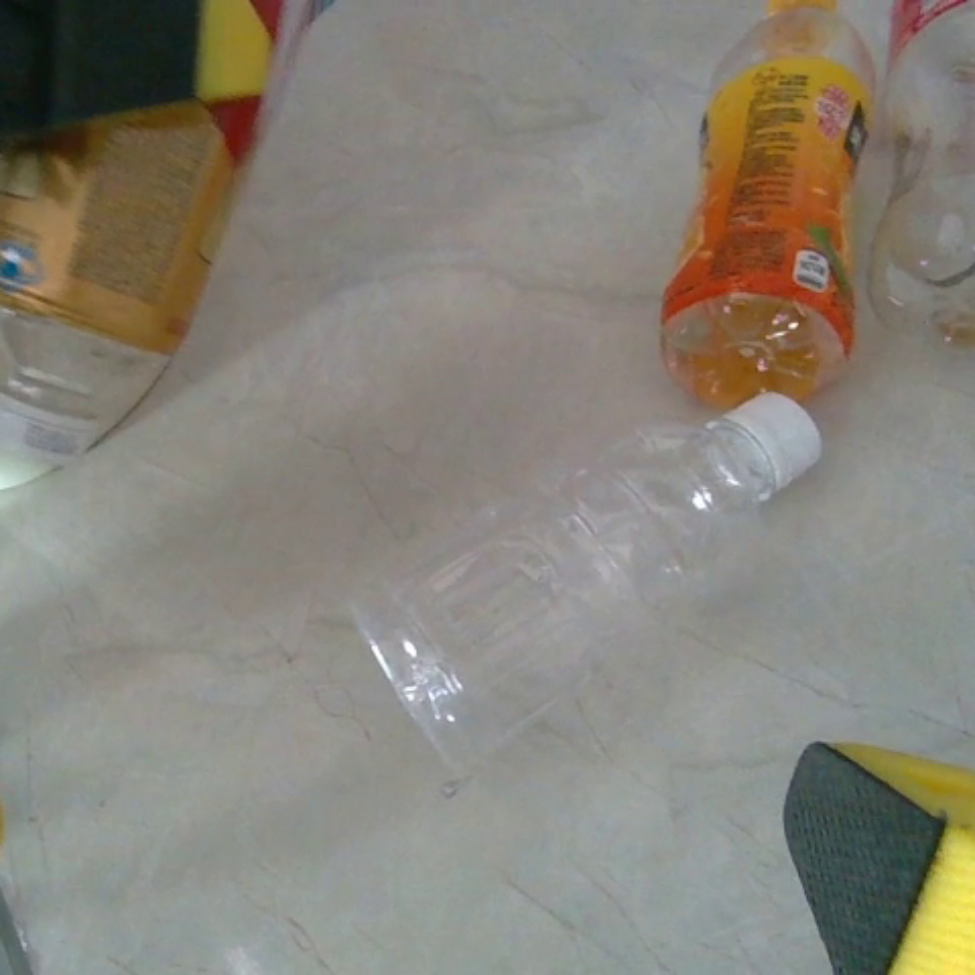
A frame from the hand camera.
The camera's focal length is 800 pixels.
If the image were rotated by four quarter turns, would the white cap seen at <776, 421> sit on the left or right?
right
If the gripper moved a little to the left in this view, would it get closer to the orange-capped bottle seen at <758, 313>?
no
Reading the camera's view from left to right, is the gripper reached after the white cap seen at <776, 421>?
no
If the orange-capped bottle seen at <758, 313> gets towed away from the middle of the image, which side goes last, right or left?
left
